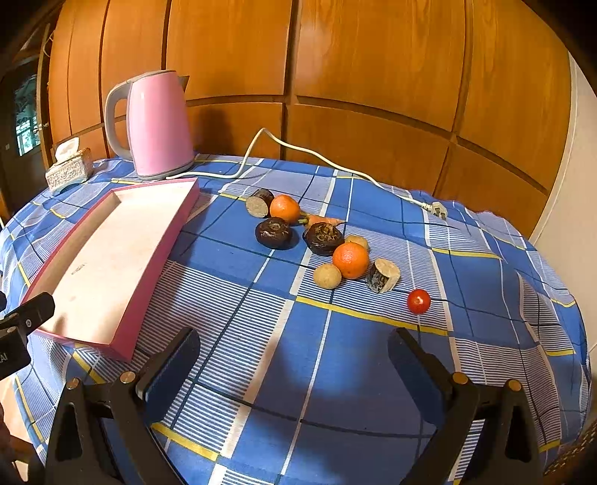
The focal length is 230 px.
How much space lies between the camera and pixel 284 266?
249mm

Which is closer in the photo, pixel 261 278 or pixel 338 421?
pixel 338 421

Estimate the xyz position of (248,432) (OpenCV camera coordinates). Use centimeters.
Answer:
(-3.0, 11.4, 11.8)

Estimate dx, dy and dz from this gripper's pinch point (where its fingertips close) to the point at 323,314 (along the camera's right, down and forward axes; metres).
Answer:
(0.026, 0.013, 0.075)

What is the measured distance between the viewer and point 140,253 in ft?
0.764

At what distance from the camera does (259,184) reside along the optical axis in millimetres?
396

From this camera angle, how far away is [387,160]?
458 mm

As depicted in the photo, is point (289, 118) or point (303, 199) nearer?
point (303, 199)

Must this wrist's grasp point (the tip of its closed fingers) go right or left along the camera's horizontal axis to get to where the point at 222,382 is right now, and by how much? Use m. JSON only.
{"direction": "left", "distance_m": 0.053}

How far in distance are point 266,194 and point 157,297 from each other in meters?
0.196

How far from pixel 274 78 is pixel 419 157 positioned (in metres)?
0.374

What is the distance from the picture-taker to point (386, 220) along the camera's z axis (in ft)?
1.153

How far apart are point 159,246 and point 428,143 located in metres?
0.541

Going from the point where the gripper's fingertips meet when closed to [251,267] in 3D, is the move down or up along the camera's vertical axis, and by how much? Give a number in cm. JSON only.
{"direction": "up", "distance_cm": 2.9}

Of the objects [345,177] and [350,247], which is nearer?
[350,247]

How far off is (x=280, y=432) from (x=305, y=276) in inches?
6.15

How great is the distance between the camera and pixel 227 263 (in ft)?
0.795

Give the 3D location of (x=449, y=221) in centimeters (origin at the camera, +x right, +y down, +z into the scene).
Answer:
(31.5, -8.0, 38.4)

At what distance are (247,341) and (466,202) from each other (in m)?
0.590

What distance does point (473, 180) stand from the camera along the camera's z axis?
1.340ft

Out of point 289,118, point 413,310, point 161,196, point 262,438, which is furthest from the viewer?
point 289,118

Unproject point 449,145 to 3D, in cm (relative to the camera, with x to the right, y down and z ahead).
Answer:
(35.4, -26.1, 38.5)

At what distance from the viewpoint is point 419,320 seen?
0.204 metres

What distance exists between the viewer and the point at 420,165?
17.25 inches

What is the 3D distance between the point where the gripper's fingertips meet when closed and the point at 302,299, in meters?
0.087

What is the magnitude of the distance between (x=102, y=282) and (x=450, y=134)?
67.0 cm

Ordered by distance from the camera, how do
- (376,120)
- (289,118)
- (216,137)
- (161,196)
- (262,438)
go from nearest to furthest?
(262,438) → (161,196) → (376,120) → (289,118) → (216,137)
